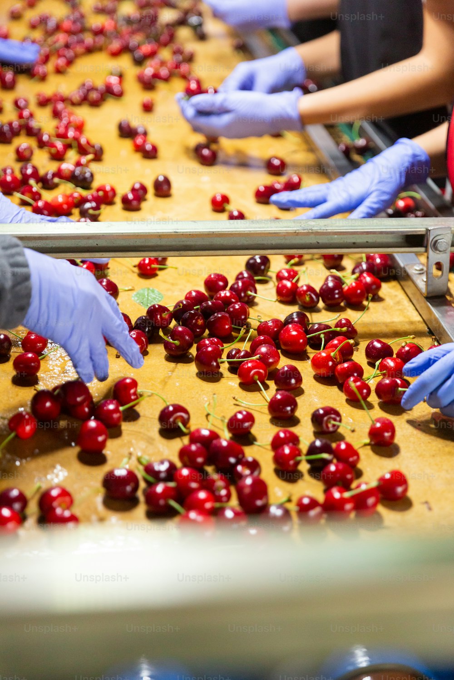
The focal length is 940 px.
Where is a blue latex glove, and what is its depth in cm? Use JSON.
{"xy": [363, 185], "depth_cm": 112.1}
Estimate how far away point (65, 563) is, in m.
0.664
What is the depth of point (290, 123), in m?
1.282
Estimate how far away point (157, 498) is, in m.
0.827
